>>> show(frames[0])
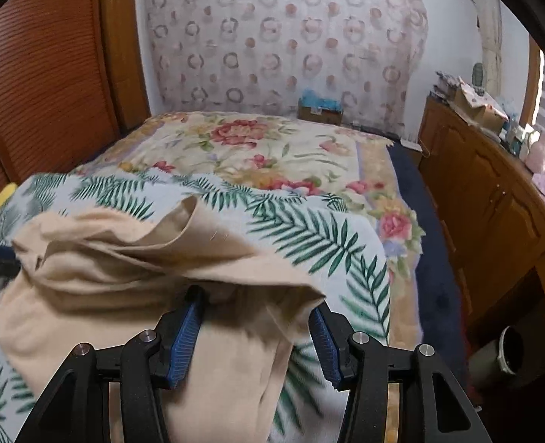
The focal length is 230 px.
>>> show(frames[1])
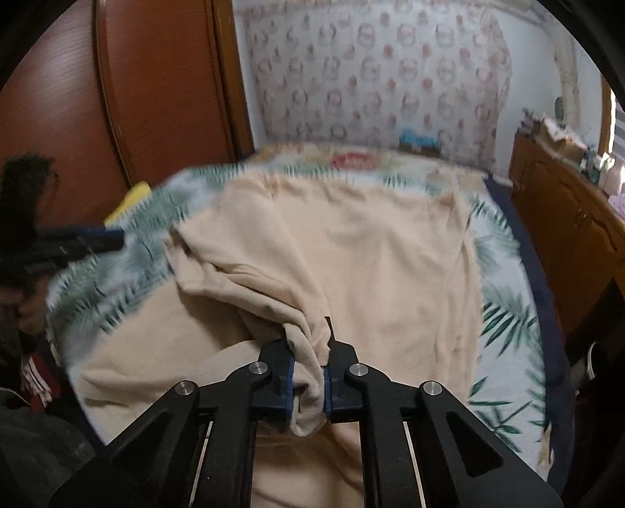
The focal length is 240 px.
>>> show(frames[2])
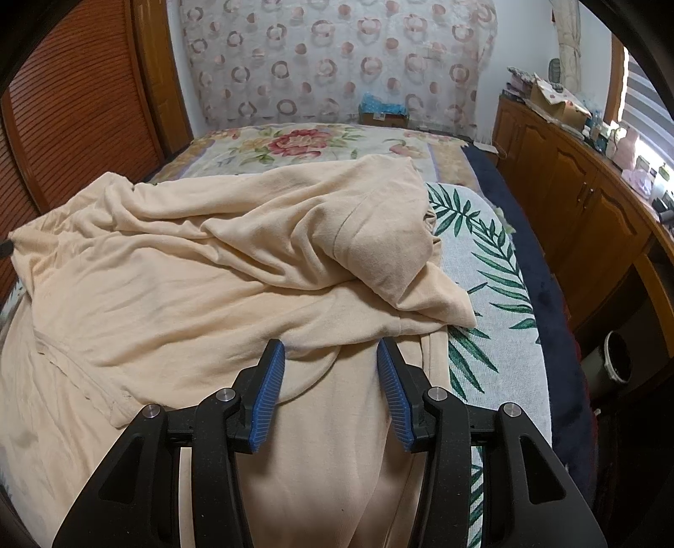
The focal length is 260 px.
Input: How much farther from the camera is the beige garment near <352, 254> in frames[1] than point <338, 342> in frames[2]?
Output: 3.8 in
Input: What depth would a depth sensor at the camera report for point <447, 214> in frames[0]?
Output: 46.6 in
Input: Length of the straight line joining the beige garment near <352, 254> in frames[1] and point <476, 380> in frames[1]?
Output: 6.1 in
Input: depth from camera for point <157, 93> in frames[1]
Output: 29.3 in
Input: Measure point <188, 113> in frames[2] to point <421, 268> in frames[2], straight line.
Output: 95.0 in
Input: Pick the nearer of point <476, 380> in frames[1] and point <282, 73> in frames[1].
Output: point <476, 380> in frames[1]
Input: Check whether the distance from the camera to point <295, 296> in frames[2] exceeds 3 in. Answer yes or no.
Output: yes
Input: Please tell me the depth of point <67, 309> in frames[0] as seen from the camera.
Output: 4.0 in
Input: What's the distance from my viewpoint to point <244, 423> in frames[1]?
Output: 2.1 in
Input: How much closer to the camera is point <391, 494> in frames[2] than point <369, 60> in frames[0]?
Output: 50.0 in
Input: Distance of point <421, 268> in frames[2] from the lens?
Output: 5.0 in
